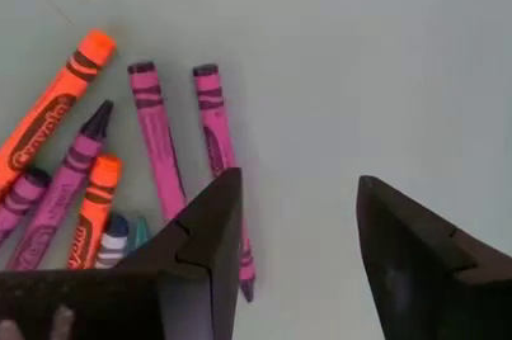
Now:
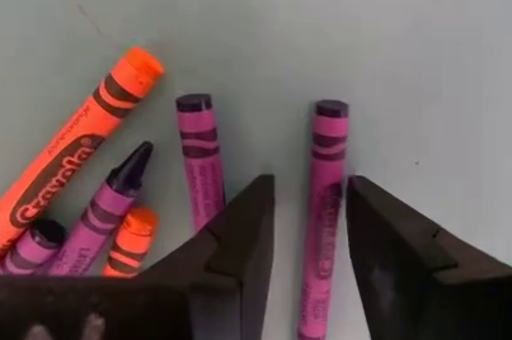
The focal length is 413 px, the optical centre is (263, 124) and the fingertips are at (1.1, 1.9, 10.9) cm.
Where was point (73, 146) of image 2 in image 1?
[53, 104]
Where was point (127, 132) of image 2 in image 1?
[93, 92]
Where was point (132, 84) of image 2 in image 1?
[95, 56]
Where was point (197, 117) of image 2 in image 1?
[144, 76]
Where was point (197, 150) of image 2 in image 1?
[146, 102]
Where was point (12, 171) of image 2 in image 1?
[9, 129]
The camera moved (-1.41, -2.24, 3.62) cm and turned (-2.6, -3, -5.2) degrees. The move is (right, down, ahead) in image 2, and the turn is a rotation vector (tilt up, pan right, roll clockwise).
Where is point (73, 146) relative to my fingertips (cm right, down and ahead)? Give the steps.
In image 1: (53, 104)
Lens distortion: small
With the camera's turn undone = (53, 104) rotated by (2.6, 3, 5.2) degrees = (82, 68)
Disparity in y = 68 - 146 = -78 px
Pixels from centre = 68 - 124 = -56 px
Depth = (focal length * move down - pixels from centre * move ahead) / disparity = (413 * (-2.24) - (-56) * 3.62) / (-78) = (-925.12 - (-202.72)) / (-78) = -722.4 / (-78) = 9.3 cm
Right of the camera = (x - centre x) * depth / focal length = (73 - 263) * 9.3 / 413 = -4.3 cm
Down from the camera = (y - centre y) * depth / focal length = (146 - 124) * 9.3 / 413 = 0.5 cm
From the fingertips = (right, down, depth) - fingertips = (-4.3, 0.5, 9.3) - (1.1, 1.9, 10.9) = (-5.4, -1.4, -1.6) cm
Is that point where the fingertips would close? no
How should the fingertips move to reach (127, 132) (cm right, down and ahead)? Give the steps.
In image 1: (93, 92)
Lens distortion: small
With the camera's turn undone = (93, 92) rotated by (2.6, 3, 5.2) degrees = (121, 60)
Disparity in y = 60 - 132 = -72 px
Pixels from centre = 60 - 124 = -64 px
Depth = (focal length * move down - pixels from centre * move ahead) / disparity = (413 * (-2.24) - (-64) * 3.62) / (-72) = (-925.12 - (-231.68)) / (-72) = -693.44 / (-72) = 9.6 cm
Right of the camera = (x - centre x) * depth / focal length = (127 - 263) * 9.6 / 413 = -3.2 cm
Down from the camera = (y - centre y) * depth / focal length = (132 - 124) * 9.6 / 413 = 0.2 cm
From the fingertips = (right, down, depth) - fingertips = (-3.2, 0.2, 9.6) - (1.1, 1.9, 10.9) = (-4.3, -1.7, -1.3) cm
Is that point where the fingertips would close? no
